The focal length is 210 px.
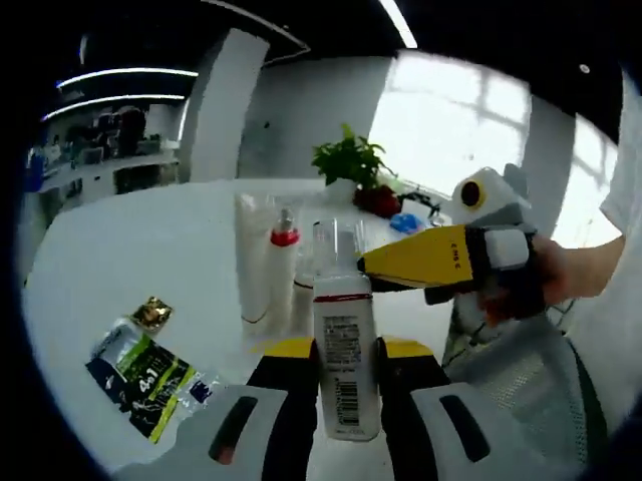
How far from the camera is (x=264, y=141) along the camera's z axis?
274.5 cm

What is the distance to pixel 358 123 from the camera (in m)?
2.18

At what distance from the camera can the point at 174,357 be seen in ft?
0.55

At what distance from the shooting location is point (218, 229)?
479mm

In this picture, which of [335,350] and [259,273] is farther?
[259,273]

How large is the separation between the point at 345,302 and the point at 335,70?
3.05m

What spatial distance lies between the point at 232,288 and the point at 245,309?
117 mm

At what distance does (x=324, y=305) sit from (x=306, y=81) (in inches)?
126.10

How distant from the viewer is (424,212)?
0.78m

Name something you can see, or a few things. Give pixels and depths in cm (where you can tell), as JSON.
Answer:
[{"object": "small gold packet", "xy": [152, 313]}, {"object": "red collar", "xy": [285, 237], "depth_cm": 23.5}, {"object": "grey mesh chair", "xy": [522, 386]}, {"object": "potted plant", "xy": [352, 160], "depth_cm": 93.1}, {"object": "white bottle", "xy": [344, 386], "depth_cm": 8.4}, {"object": "white table", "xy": [140, 241]}]

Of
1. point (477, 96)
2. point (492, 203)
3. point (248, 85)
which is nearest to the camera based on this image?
point (492, 203)

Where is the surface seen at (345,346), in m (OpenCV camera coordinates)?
(0.002, 0.044, 0.086)

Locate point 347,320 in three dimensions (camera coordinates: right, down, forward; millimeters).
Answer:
(3, 31, 86)

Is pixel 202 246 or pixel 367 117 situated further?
pixel 367 117

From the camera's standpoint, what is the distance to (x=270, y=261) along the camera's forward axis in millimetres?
233

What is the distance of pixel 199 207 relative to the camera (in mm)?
580

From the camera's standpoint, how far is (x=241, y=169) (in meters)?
3.00

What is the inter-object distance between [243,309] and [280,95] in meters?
3.29
